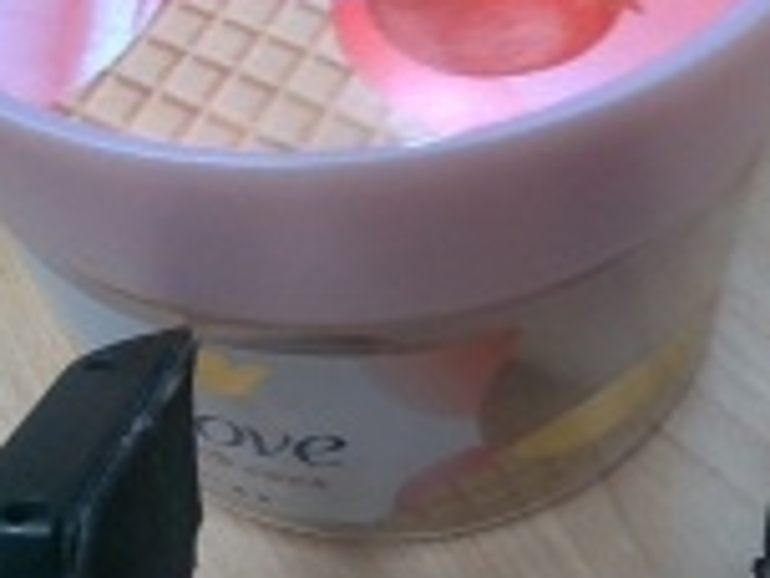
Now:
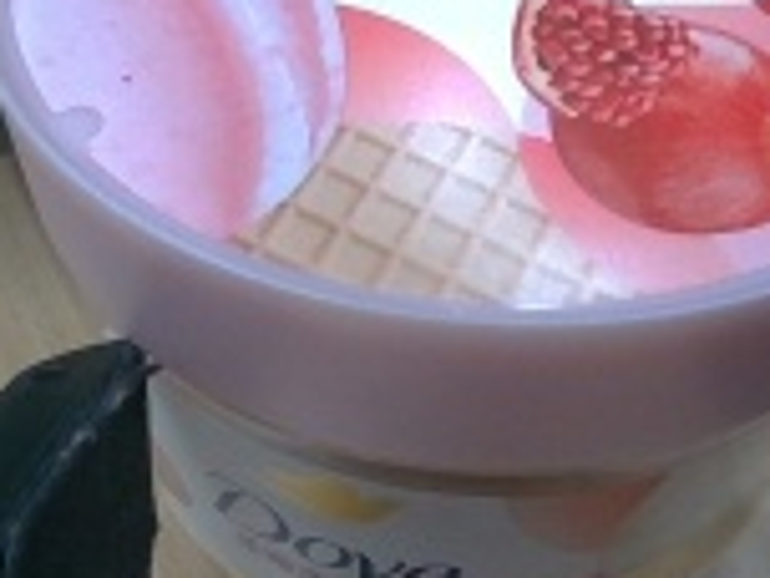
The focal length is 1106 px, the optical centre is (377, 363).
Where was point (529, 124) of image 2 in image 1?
moved
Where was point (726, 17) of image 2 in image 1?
moved
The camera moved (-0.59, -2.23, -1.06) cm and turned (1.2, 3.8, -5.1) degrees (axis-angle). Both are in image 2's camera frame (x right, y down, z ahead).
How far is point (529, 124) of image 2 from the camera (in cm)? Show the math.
Same point in image 1: it moved, so can't triangulate
Depth by eye: about 7.8 cm
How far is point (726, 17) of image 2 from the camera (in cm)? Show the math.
Same point in image 1: it moved, so can't triangulate
Depth by eye: about 8.2 cm
